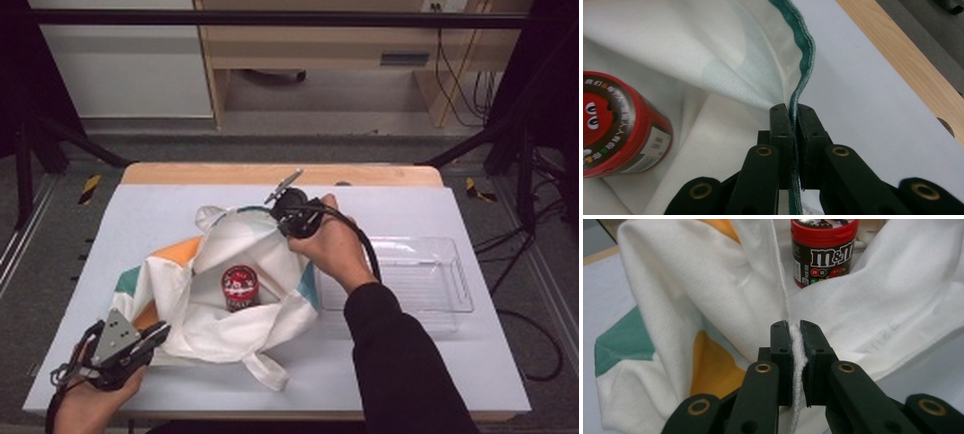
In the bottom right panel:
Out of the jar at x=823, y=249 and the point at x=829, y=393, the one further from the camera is the jar at x=823, y=249.
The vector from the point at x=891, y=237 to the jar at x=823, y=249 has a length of 56 mm.
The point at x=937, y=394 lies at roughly 142 mm from the camera.
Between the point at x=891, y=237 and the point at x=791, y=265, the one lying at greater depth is the point at x=791, y=265.
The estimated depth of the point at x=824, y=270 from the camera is 194 mm.
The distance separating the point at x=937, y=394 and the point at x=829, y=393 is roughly 120 mm.
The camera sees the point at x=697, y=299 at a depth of 132 mm.
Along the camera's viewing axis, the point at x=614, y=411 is 149 mm out.
